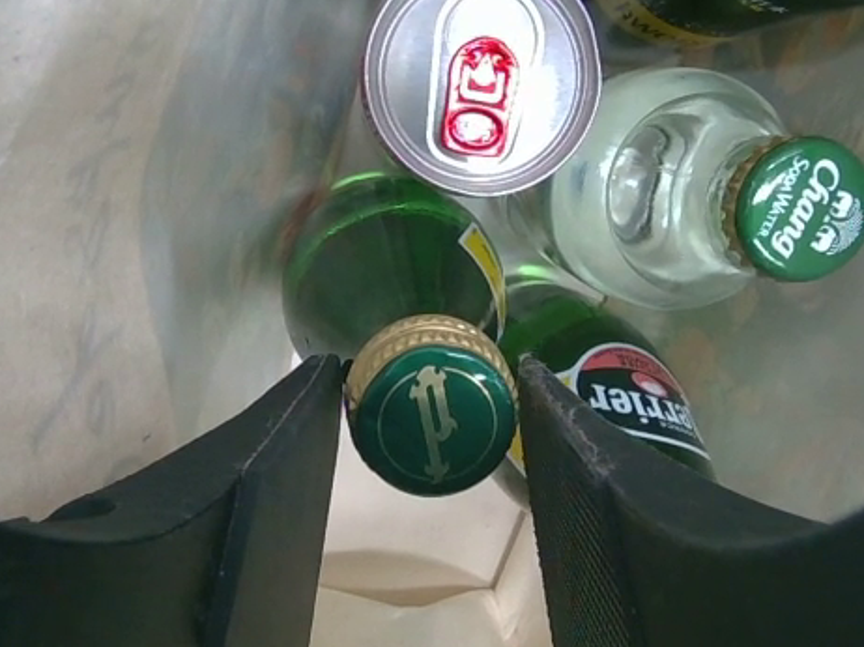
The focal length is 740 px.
Discarding the one that sits higher in the picture, which of the red-tab can at (483,71) or the gold-rimmed green cap at (431,427) is kept?
the gold-rimmed green cap
After rotating the image a quarter turn to the right, would the Perrier-labelled bottle at (642,402) sit above or below the red-tab can at (483,71)?
below
If the camera faces along -z, as in OpenGL, which would have the smaller z coordinate, the Perrier-labelled bottle at (642,402) or the gold-rimmed green cap at (431,427)?
the Perrier-labelled bottle
Ranking the objects by how close they appear to the image's bottom edge, closest first, does the gold-rimmed green cap at (431,427) rank above the red-tab can at (483,71)?
yes
If an object sitting exactly at the photo's centre swapped places with the Perrier-labelled bottle at (642,402), which way would the Perrier-labelled bottle at (642,402) move, right or left?
left
Suppose the lens is sharp at the distance of the Perrier-labelled bottle at (642,402). Is the gold-rimmed green cap at (431,427) blurry from being behind the focus or in front of the focus?
in front of the focus
